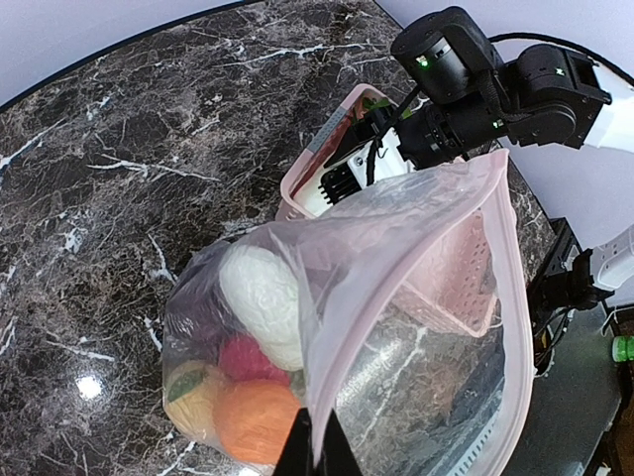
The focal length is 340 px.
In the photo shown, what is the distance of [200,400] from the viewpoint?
264 millimetres

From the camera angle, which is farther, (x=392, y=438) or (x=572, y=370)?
(x=572, y=370)

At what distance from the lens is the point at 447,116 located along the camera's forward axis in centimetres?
26.7

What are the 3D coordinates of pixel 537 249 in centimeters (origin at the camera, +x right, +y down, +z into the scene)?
(44.5, 1.9, 55.9)

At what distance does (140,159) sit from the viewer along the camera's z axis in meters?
0.373

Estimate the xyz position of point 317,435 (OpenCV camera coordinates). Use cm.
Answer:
(0.2, 4.7, 7.3)

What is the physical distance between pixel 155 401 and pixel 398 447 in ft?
1.008

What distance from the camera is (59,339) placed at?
0.292 meters

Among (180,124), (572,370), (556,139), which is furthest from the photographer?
(572,370)

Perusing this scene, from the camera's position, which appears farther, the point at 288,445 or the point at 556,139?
the point at 556,139

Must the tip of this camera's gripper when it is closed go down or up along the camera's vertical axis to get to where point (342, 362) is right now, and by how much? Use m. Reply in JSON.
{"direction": "up", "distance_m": 0.022}

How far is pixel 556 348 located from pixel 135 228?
72.5 centimetres

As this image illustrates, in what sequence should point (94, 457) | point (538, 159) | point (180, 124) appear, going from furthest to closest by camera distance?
point (538, 159), point (180, 124), point (94, 457)

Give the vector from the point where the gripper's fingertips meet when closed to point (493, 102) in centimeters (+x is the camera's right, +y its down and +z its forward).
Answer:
(14.2, -16.0, 13.0)

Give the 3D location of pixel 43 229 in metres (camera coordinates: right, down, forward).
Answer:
(-0.310, -0.012, 0.313)

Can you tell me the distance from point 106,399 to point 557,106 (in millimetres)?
494

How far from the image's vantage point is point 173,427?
308 millimetres

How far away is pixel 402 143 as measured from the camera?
0.997 feet

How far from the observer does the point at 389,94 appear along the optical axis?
53.1cm

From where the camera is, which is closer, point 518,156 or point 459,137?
point 459,137

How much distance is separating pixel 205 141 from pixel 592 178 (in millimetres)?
731

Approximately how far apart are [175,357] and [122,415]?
0.095 m

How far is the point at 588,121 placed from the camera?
0.192 meters

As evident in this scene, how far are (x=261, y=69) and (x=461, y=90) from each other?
32.7cm

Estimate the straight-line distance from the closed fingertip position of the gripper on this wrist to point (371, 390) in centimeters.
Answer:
33.5

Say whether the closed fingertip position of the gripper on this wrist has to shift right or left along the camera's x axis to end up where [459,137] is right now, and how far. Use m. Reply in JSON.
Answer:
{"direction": "right", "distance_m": 0.129}

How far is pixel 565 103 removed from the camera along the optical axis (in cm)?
19.0
